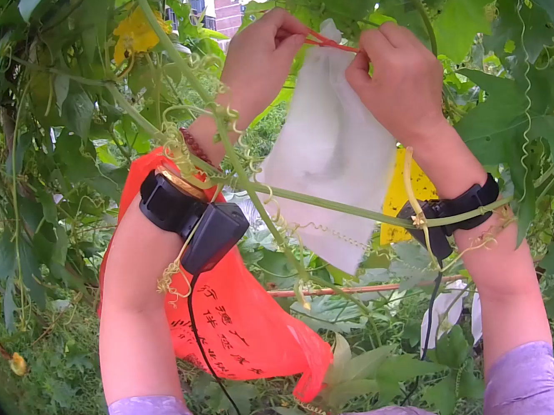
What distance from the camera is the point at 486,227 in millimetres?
174

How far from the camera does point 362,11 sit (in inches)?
8.43

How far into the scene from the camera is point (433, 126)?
0.17 meters

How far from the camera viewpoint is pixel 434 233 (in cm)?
20.7

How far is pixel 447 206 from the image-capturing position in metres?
0.20

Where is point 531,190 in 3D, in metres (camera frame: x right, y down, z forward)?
(0.221, -0.010, 0.141)

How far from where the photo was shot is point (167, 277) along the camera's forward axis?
0.20m

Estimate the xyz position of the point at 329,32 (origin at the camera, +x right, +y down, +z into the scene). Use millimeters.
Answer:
(44, -170, 203)

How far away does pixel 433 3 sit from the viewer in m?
0.20

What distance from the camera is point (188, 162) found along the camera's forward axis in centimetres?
15.1

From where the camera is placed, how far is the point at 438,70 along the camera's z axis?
6.18 inches
